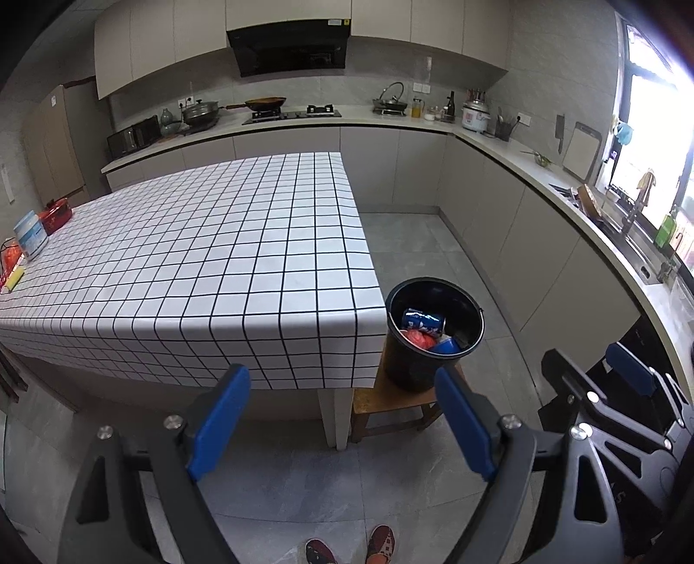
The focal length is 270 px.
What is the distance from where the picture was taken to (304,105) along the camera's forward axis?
1.866 m

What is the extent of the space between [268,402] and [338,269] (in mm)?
737

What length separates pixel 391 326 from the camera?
0.552 meters

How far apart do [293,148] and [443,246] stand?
1.325 meters

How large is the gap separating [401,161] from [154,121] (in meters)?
2.236

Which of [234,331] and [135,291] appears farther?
[135,291]

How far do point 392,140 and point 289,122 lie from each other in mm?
751

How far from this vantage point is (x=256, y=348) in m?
0.334

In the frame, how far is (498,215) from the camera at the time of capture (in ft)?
4.355

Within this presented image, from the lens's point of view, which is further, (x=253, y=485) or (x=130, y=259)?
(x=253, y=485)

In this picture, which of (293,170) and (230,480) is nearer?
(293,170)

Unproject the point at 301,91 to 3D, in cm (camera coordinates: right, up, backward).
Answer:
(-32.1, 175.9, -176.1)

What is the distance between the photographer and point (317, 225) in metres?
0.456

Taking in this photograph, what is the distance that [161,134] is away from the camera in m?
1.706

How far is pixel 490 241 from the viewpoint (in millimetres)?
1449

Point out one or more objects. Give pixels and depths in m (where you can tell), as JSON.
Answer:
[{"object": "white tub", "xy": [31, 234]}, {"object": "worktop", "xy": [195, 242], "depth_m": 0.425}, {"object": "red box", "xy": [57, 214]}]

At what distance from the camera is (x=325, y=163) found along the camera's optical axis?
0.696m

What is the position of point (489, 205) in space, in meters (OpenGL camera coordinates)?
(0.939, 0.563, -1.386)
